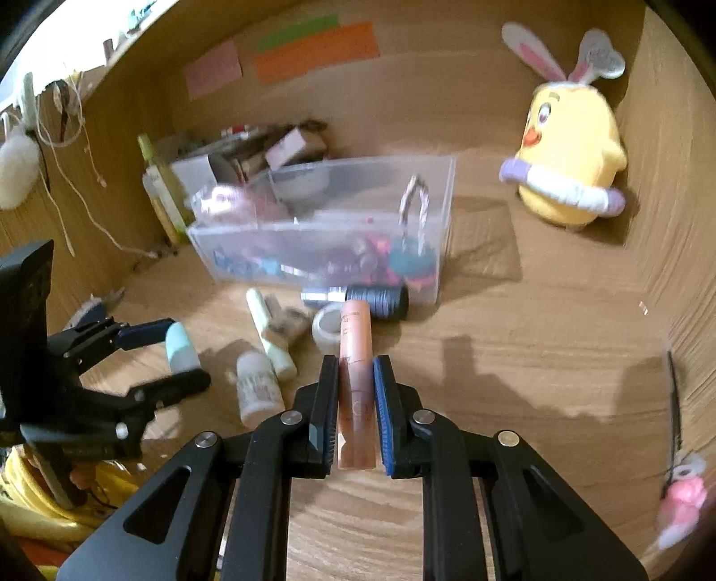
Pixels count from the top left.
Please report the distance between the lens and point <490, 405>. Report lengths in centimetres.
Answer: Somewhere near 14.6cm.
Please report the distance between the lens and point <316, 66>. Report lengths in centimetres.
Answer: Somewhere near 31.3cm.
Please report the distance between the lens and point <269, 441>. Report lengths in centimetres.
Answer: Somewhere near 6.4cm.
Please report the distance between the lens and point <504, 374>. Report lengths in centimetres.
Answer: Somewhere near 15.8cm.
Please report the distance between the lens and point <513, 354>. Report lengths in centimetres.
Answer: Somewhere near 16.6cm.
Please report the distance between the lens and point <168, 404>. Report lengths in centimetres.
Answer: Somewhere near 12.3cm.
